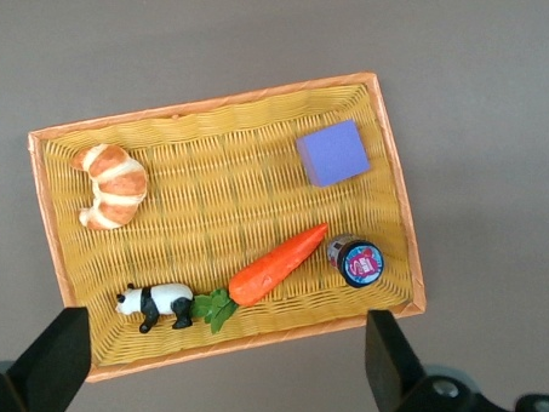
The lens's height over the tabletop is 58.9 centimeters.
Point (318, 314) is 3.4 centimeters above the tabletop.
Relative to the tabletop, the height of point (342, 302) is 2.4 centimeters.
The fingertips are 42.3 centimeters off the tabletop.
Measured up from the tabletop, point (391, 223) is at 4.4 centimeters.
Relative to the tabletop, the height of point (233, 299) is 3.8 centimeters.
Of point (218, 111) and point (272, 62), point (218, 111) is higher.
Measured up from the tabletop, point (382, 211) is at 3.2 centimeters.
